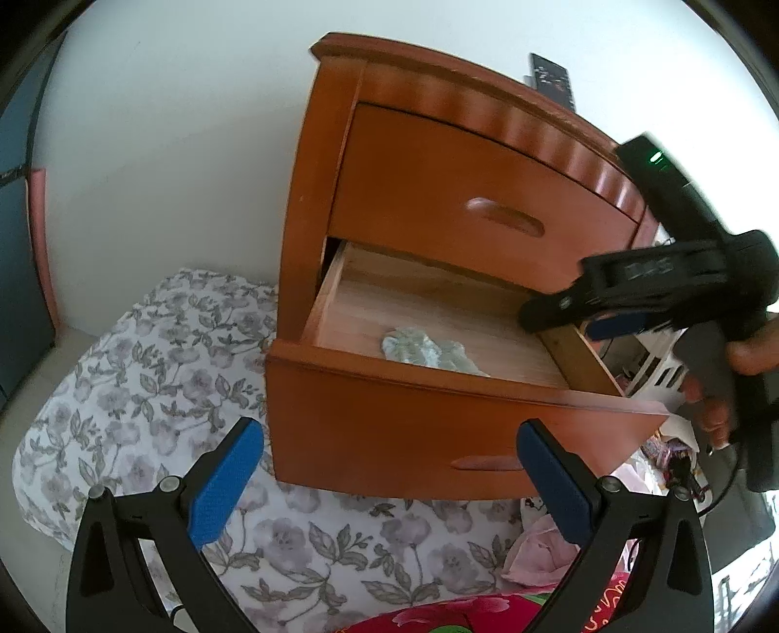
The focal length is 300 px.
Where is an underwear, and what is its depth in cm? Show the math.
Position in the image: (428, 351)
Edges: (382, 340), (467, 356)
Size in pixels = √((467 - 382)² + (356 - 340)²) = 86 px
Physical size ≈ 10.1 cm
Depth = focal length · physical size / size in pixels = 300 · 10.1 / 86 = 35.2 cm
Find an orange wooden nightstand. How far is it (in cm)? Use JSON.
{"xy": [311, 195], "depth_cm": 27.2}
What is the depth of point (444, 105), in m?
0.221
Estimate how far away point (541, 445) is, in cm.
9.1
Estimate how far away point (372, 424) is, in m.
0.177
